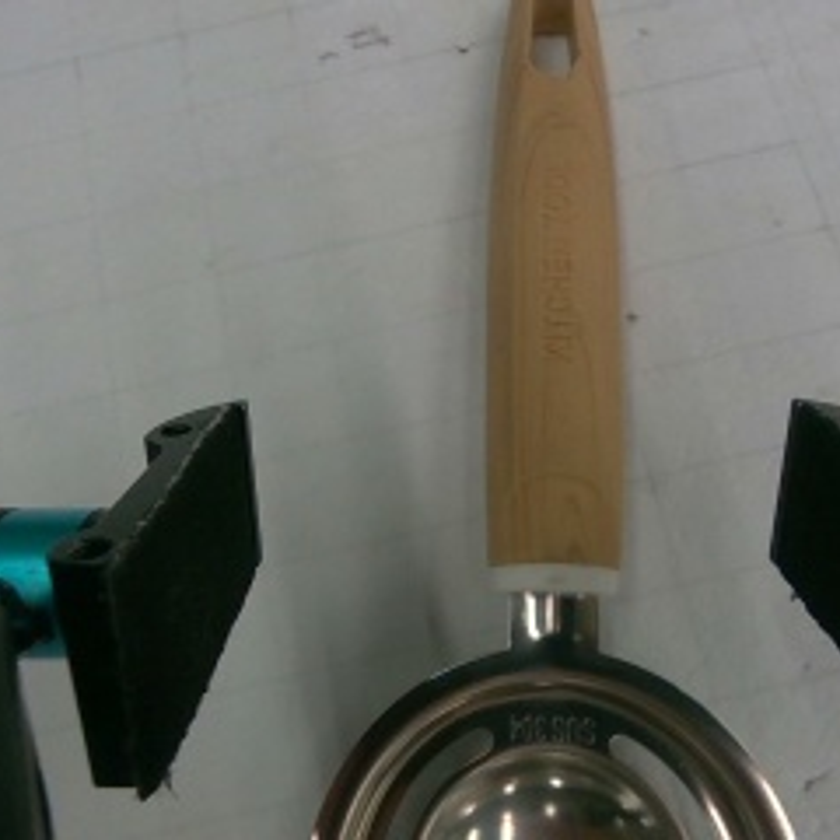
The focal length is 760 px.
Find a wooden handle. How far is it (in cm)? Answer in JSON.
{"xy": [554, 316], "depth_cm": 12.4}
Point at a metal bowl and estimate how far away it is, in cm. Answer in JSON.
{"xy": [554, 775], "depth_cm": 11.7}
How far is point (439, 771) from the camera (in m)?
0.119
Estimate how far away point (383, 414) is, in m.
0.142
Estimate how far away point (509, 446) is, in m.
0.120
